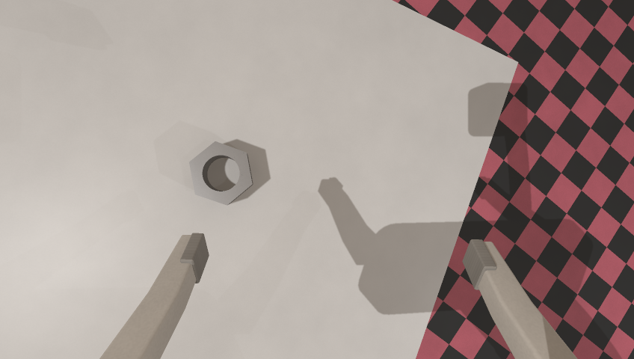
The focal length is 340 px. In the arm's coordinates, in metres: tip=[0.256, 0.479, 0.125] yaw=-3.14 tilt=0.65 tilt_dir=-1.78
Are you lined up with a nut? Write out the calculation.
Nut: pixel (204, 164)
Spot straight below the gripper: (302, 218)
Error right in the image ≈ -0.070 m
Error up in the image ≈ 0.037 m
Image right, in the arm's axes = (cos(yaw), sin(yaw)) = (cos(-3.14), sin(-3.14)) = (-1.000, -0.002)
Image up, in the arm's axes = (-sin(yaw), cos(yaw)) = (0.002, -1.000)
Move = error right * image right + error up * image up = -0.070 * (-1.000, -0.002) + 0.037 * (0.002, -1.000) = (0.070, -0.037) m
Goal = tip + move = (0.256, 0.479) + (0.070, -0.037) = (0.326, 0.442) m
Distance to move = sqrt(0.070^2 + (-0.037)^2) = 0.079 m
Lined up (within 0.02 m)? 0.079 >= 0.02, so no
